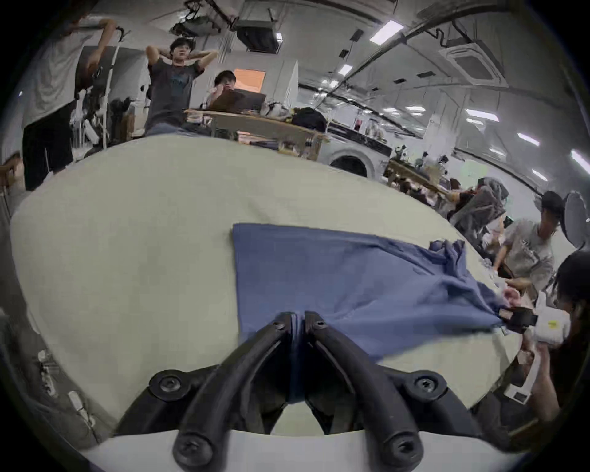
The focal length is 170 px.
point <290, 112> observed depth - 113.7 cm.
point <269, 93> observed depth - 440.7 cm.
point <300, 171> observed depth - 63.9 cm.
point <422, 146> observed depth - 481.3 cm.
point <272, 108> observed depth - 106.3 cm.
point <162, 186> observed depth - 28.4 cm.
